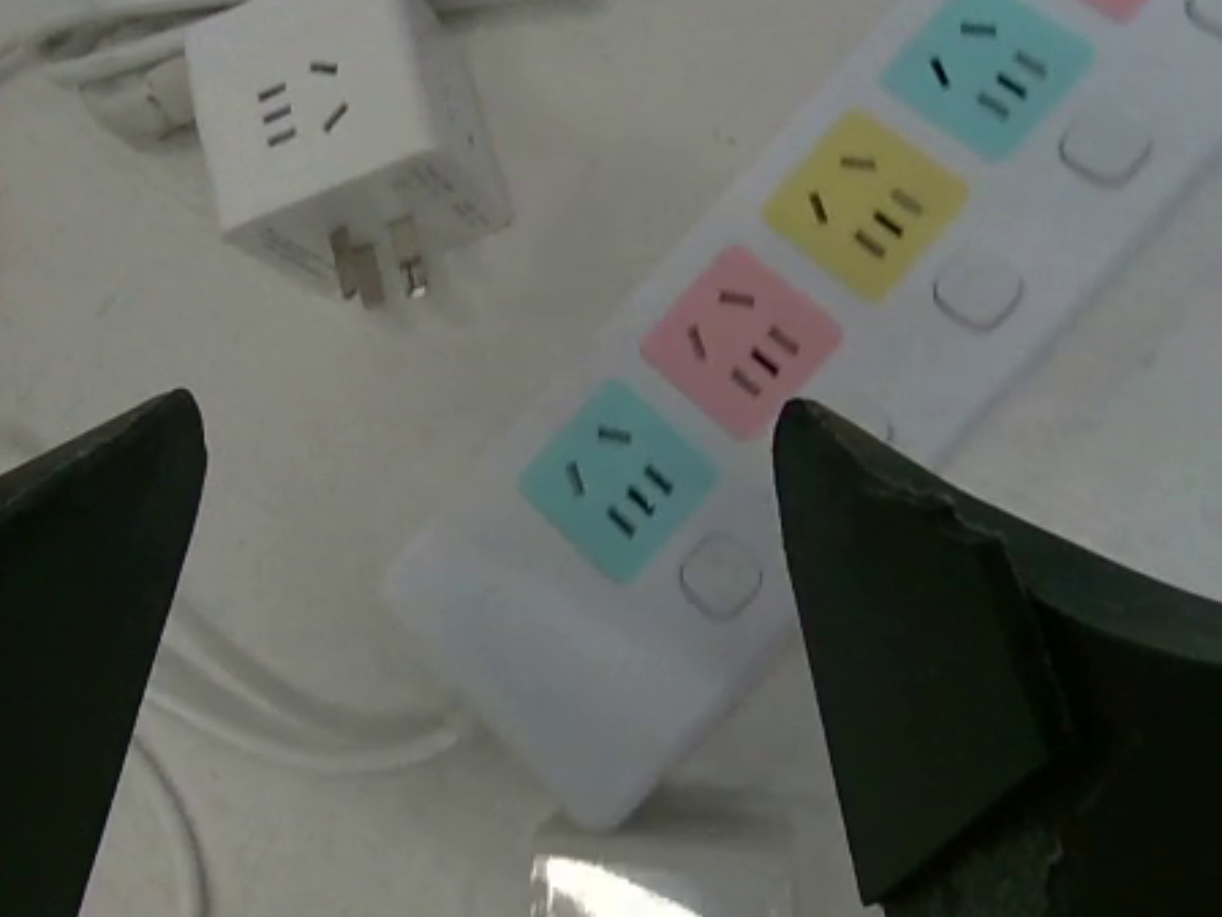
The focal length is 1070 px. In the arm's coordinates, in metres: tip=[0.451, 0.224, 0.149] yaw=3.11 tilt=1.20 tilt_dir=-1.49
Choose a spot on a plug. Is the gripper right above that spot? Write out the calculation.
Plug: at (333, 96)
Spot straight below the gripper: (623, 501)
Error right in the image ~ -0.062 m
Error up in the image ~ 0.092 m
Image right, in the arm's axes = (cos(yaw), sin(yaw)) = (cos(3.11), sin(3.11)) = (-1.000, 0.032)
Image up, in the arm's axes = (-sin(yaw), cos(yaw)) = (-0.032, -1.000)
Move = error right * image right + error up * image up = -0.062 * (-1.000, 0.032) + 0.092 * (-0.032, -1.000) = (0.059, -0.094) m
Target = tip + move = (0.451, 0.224) + (0.059, -0.094) = (0.510, 0.130) m
Distance to move = sqrt(0.059**2 + (-0.094)**2) = 0.111 m
Lined up (within 0.02 m)? 0.111 >= 0.02, so no
